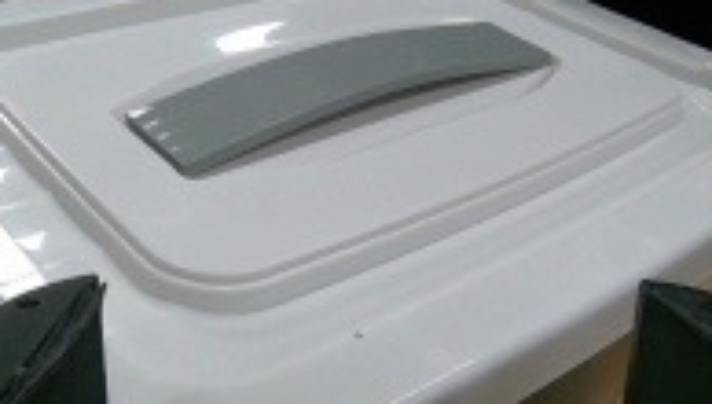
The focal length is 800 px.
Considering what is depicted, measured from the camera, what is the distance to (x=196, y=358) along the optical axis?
115 mm

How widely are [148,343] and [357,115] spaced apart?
0.324ft

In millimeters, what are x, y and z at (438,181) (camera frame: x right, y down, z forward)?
(18, -4, 179)

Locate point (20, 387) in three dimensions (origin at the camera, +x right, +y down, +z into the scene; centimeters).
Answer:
(-3.1, 1.7, 7.0)

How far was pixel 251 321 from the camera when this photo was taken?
0.139 meters

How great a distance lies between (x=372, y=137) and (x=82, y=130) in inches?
2.66

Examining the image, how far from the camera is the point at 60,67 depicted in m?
0.210

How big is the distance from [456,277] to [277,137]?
56 millimetres

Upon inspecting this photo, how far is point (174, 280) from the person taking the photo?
137 mm

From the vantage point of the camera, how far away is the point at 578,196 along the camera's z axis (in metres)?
0.187

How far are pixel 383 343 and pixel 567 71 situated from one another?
5.26 inches

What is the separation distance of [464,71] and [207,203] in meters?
0.088

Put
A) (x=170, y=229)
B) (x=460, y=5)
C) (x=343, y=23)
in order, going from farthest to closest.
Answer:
(x=460, y=5) → (x=343, y=23) → (x=170, y=229)

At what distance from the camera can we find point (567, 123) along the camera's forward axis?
0.685ft

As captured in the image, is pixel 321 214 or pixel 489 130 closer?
pixel 321 214

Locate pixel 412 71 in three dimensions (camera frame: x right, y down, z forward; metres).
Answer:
(0.014, -0.033, 0.211)

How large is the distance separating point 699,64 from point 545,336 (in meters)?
0.135

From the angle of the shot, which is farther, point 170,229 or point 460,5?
point 460,5

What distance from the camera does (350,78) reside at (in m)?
0.203

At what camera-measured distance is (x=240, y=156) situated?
179 millimetres

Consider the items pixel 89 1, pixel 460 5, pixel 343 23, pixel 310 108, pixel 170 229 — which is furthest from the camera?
pixel 460 5

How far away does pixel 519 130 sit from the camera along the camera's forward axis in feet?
0.668

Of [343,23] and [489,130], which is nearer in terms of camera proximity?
[489,130]
